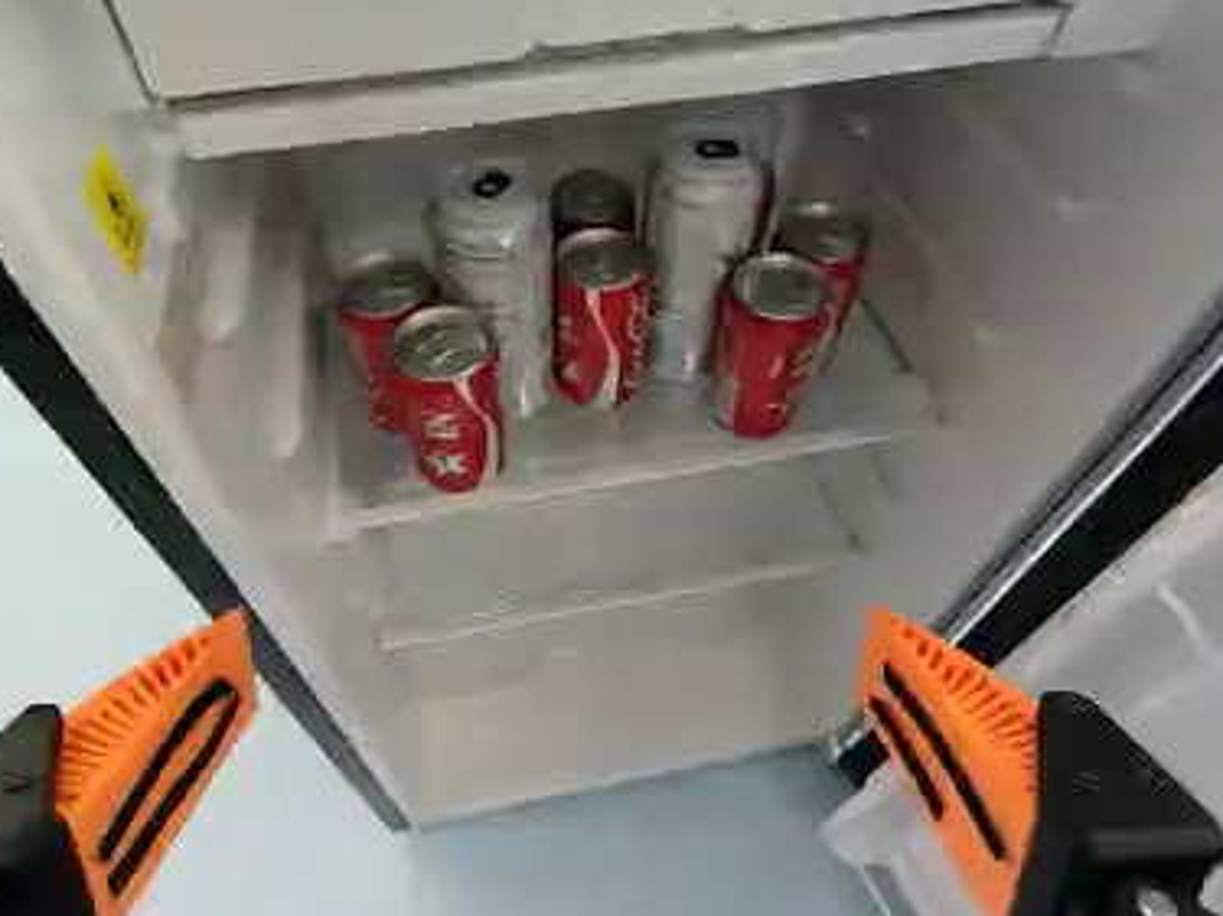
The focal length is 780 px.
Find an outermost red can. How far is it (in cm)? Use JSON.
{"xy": [448, 412], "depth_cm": 40.5}
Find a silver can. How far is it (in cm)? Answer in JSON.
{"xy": [494, 249], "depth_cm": 39.5}
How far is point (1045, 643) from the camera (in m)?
0.378
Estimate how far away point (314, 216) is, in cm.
55.1
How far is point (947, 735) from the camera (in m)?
0.142
